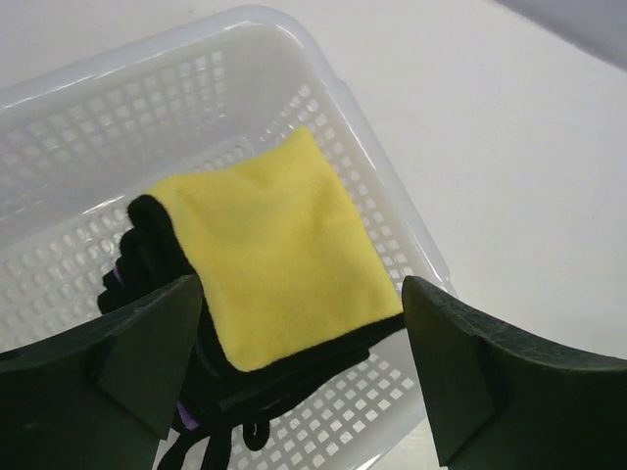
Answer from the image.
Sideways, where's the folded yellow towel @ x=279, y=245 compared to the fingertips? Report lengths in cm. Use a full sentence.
The side offset from the fingertips to the folded yellow towel @ x=279, y=245 works out to 1.7cm to the left.
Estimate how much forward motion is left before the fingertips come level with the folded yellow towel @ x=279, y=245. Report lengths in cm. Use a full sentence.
The folded yellow towel @ x=279, y=245 lies ahead of the gripper tips, along the gripper axis, by 7.2cm.
